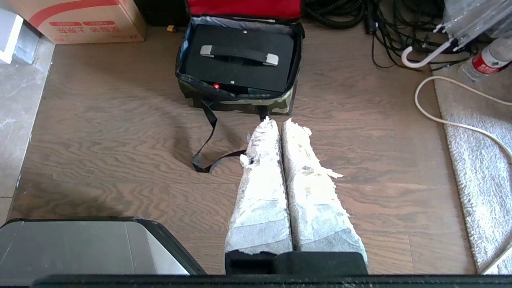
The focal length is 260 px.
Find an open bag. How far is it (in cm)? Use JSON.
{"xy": [276, 103], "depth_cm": 62.6}
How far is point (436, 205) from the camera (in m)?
0.66
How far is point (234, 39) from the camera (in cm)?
65.6
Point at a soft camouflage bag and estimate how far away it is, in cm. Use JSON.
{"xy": [240, 102], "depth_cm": 61.2}
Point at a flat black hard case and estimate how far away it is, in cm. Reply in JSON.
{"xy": [239, 57], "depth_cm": 63.1}
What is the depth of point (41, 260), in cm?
42.3
